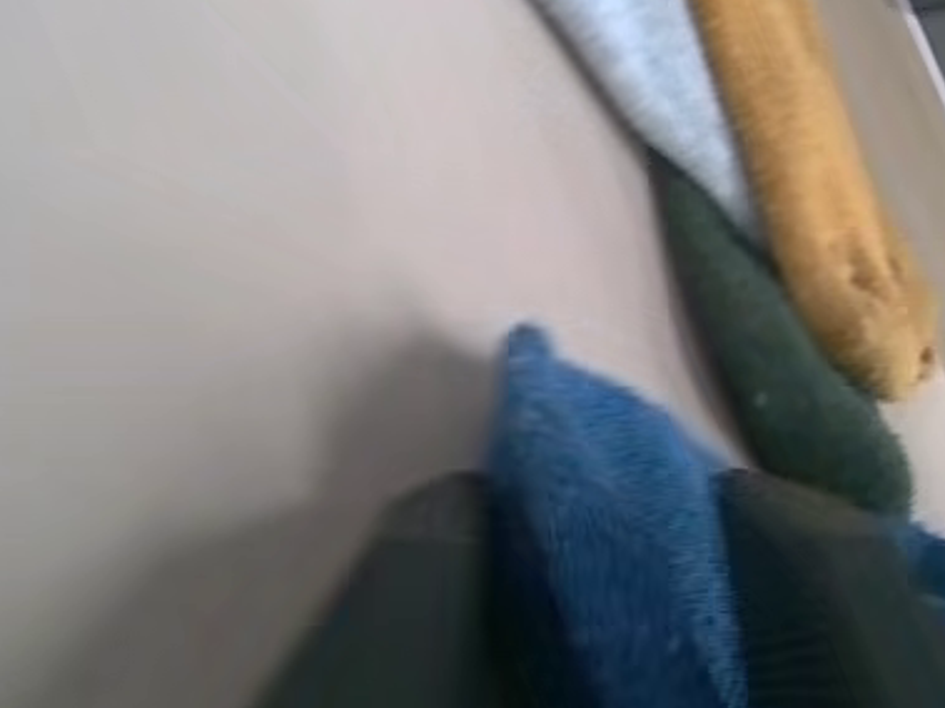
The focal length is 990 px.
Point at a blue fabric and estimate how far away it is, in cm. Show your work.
Location: (612, 549)
Edge pixels: (522, 697), (738, 658)
Size in pixels = √((738 − 522)² + (697 − 658)²) = 219 px
Real size ≈ 2.0 cm
Depth = focal length × real size / size in pixels = 990 × 2.0 / 219 = 9.0 cm
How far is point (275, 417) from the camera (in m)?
0.09
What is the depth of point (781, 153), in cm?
19.2
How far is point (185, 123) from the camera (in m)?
0.10
